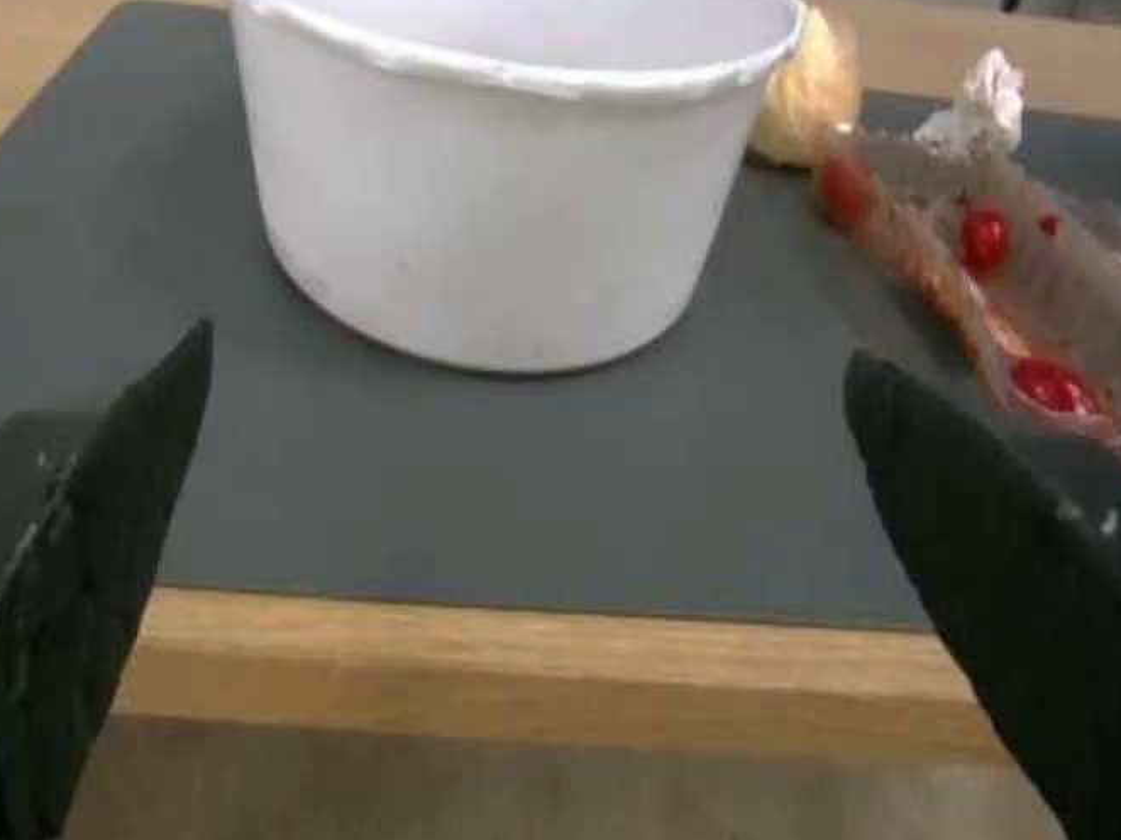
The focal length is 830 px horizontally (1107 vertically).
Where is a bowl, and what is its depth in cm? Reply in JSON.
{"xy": [496, 136], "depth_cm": 25.7}
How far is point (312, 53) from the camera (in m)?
0.26
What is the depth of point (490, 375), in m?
0.31
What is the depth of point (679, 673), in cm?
23.0
